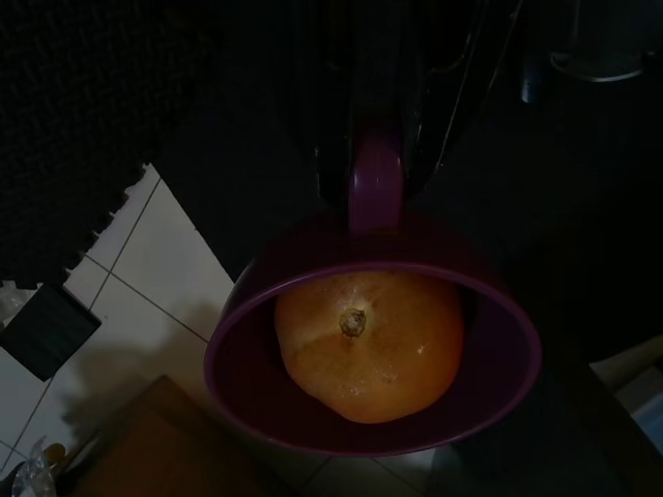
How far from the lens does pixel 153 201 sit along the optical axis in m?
0.67

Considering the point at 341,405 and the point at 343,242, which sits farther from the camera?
the point at 341,405

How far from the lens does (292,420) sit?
0.506 feet

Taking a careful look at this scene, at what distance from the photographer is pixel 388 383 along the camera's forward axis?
0.418ft

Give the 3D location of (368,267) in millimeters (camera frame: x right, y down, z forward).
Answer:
(8, 5, 86)

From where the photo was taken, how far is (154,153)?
643mm

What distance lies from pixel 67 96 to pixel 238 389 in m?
0.59

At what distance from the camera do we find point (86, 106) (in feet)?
1.91

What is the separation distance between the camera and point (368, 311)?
0.413 feet

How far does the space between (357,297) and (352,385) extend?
0.03 metres

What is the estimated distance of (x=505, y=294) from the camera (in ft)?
0.33

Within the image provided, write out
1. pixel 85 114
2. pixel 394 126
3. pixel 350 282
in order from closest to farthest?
pixel 394 126 < pixel 350 282 < pixel 85 114

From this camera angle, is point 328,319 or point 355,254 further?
point 328,319

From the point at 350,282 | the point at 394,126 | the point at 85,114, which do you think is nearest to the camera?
the point at 394,126

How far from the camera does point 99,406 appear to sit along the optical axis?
2.638 feet

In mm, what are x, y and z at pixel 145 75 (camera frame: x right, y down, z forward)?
(-252, -229, 571)

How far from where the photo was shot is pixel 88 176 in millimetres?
651

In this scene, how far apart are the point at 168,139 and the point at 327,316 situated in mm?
592

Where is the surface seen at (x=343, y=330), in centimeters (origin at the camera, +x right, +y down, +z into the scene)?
(0.4, 2.6, 12.6)

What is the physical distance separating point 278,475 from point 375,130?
952mm

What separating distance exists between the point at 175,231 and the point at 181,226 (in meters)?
0.01

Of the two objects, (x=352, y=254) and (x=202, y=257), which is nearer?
(x=352, y=254)

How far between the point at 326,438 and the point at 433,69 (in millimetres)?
133
